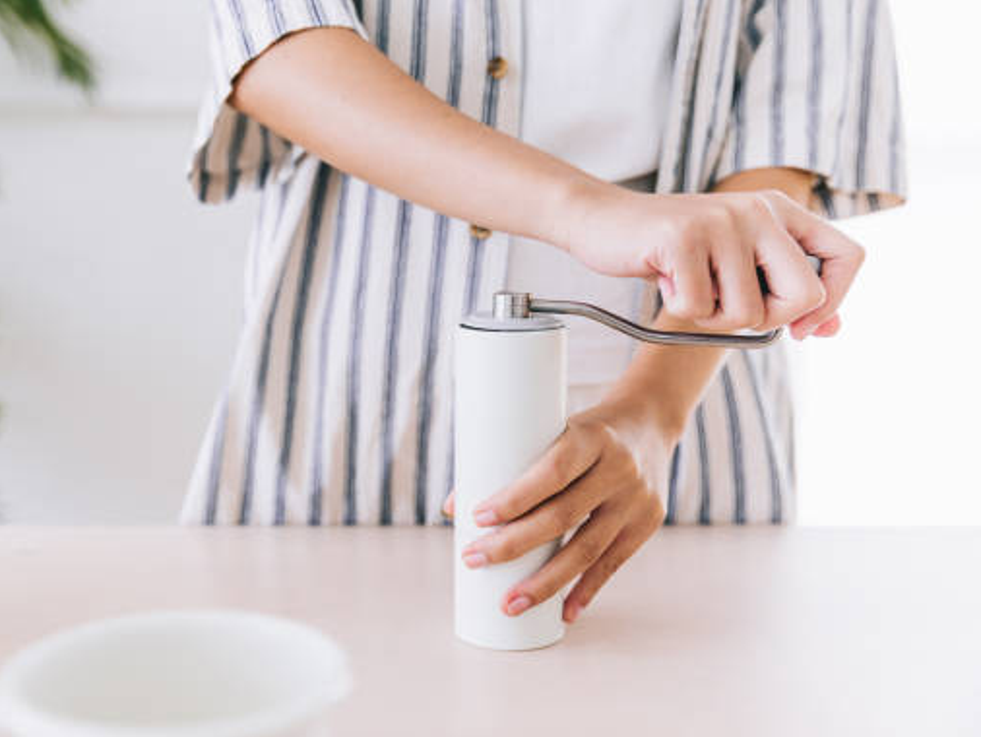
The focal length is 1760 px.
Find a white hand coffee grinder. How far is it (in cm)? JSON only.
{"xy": [516, 439], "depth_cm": 75.7}
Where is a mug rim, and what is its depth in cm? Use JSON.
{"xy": [169, 734], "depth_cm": 48.6}
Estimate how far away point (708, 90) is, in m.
1.04
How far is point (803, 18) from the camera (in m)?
1.04
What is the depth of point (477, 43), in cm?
102.7
